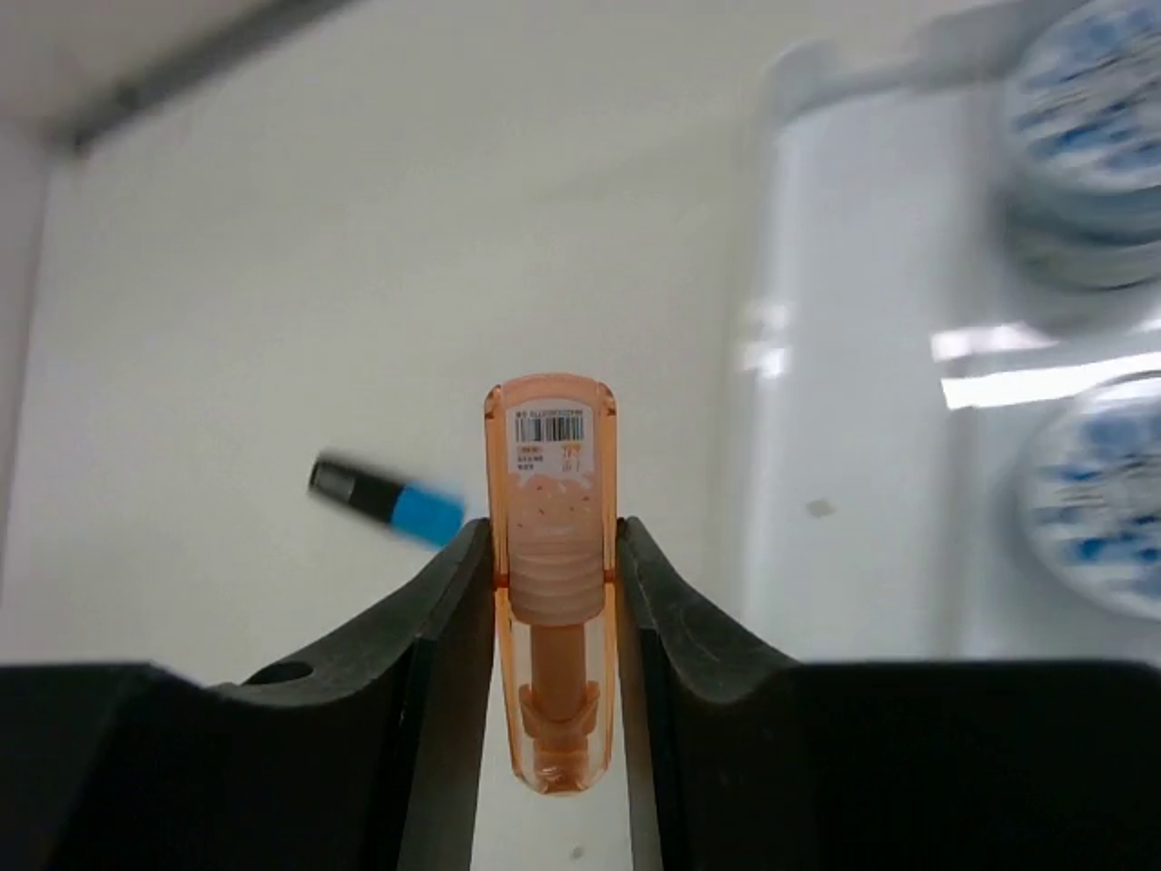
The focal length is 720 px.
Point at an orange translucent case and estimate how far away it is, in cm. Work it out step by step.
Location: (550, 425)
Edges: (550, 376), (550, 792)
Apparent span = 792 − 376 = 416 px
Real span ≈ 8.0 cm
Depth = focal length × real span ÷ apparent span = 720 × 8.0 ÷ 416 = 13.8 cm
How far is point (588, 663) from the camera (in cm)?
13.3
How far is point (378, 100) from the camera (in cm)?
44.8
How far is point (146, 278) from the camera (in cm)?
54.7
